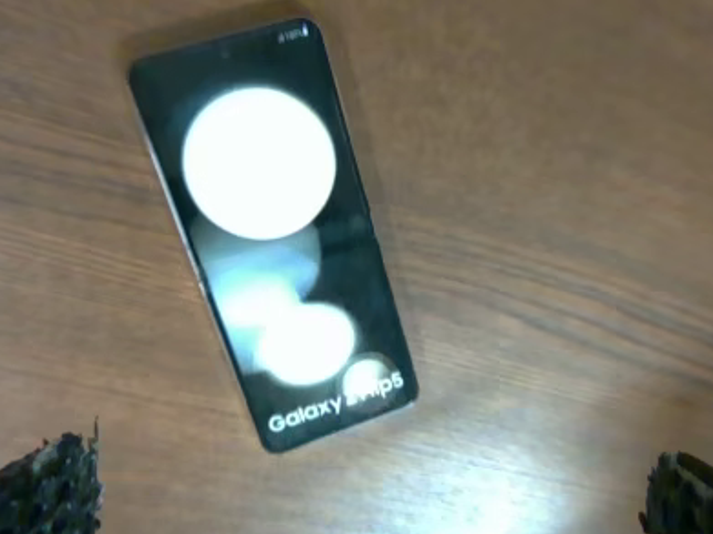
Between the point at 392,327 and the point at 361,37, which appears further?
the point at 392,327

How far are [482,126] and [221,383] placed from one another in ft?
0.503

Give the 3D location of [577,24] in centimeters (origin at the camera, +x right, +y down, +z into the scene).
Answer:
(9.4, -10.3, 24.7)

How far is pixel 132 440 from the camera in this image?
246 millimetres

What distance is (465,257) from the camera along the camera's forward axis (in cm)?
25.8

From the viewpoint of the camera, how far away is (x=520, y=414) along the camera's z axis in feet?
0.915

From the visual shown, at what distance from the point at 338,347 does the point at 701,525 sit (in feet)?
0.582

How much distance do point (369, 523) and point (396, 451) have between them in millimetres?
38

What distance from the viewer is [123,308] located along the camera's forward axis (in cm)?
23.5

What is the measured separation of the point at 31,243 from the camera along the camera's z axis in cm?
22.4

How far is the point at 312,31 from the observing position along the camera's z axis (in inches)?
8.80

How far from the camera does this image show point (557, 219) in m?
0.262

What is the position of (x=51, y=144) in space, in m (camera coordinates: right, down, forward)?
(-0.110, -0.044, 0.219)

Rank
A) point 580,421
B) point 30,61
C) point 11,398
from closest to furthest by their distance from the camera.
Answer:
point 30,61
point 11,398
point 580,421

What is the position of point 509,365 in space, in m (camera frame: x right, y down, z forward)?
(0.072, 0.046, 0.273)

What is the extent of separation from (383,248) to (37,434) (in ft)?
0.514

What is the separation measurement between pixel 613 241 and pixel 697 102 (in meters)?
0.074

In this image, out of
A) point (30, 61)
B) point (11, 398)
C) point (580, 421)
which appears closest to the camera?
point (30, 61)

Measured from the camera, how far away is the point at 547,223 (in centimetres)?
26.2

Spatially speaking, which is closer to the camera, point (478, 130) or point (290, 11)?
point (290, 11)

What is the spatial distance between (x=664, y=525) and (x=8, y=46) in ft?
0.784

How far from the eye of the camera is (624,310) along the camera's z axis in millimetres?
279
